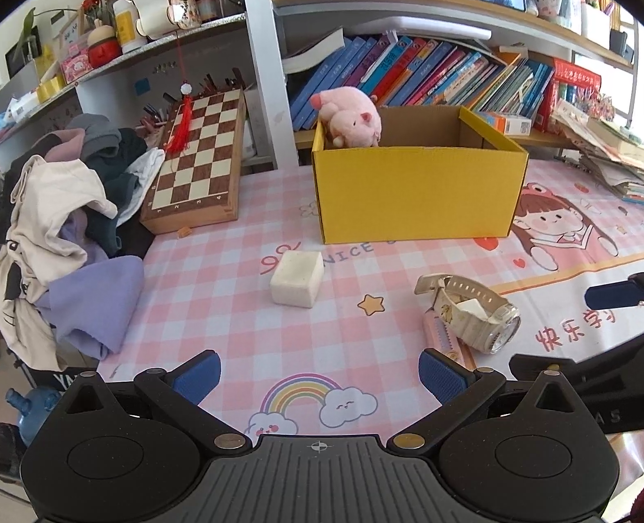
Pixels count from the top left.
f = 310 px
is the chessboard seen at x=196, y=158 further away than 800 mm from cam No
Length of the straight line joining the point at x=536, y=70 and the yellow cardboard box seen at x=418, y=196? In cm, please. 60.3 cm
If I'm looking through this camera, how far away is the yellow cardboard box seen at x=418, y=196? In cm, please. 31.4 cm
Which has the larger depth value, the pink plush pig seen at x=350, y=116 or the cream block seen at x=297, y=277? The pink plush pig
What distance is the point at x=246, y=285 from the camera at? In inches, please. 12.9 in
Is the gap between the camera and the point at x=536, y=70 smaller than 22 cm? No
